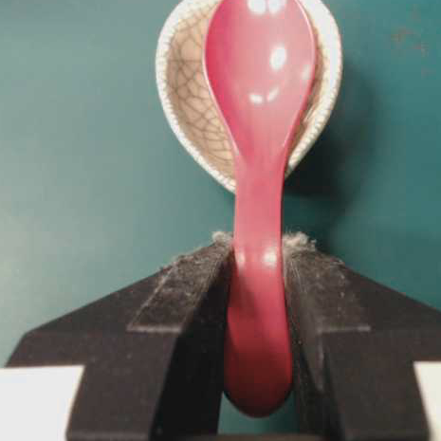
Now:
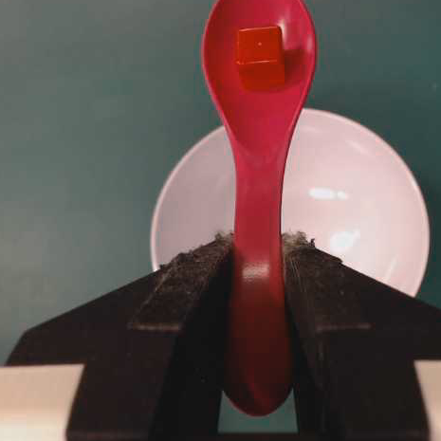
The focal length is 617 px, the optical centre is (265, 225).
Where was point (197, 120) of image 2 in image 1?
out of view
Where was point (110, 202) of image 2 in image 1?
out of view
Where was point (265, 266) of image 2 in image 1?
moved
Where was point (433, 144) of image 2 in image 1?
out of view
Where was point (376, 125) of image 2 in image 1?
out of view
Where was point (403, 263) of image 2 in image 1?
out of view
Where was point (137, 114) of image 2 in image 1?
out of view
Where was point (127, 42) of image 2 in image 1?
out of view
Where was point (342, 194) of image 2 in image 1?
out of view
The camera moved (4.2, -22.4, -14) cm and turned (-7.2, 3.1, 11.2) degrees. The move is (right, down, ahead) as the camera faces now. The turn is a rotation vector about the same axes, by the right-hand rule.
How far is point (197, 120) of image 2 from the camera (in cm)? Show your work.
In image 1: out of view, so can't triangulate
Estimated depth ≈ 45.3 cm
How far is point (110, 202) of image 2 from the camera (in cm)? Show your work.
In image 1: out of view, so can't triangulate
Estimated depth ≈ 43.6 cm
